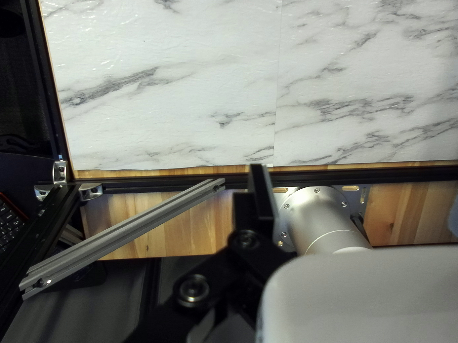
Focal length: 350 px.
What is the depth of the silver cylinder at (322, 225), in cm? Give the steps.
Actual span ≈ 9.0 cm
Edge pixels: (293, 242), (346, 212)
Span in the image = √((346 - 293)² + (242 - 212)²) = 61 px
Depth = focal length × actual span / span in the image = 350 × 9.0 / 61 = 51.6 cm
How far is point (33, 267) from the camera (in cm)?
35.2
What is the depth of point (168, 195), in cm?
55.7
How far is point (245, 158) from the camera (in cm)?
54.3
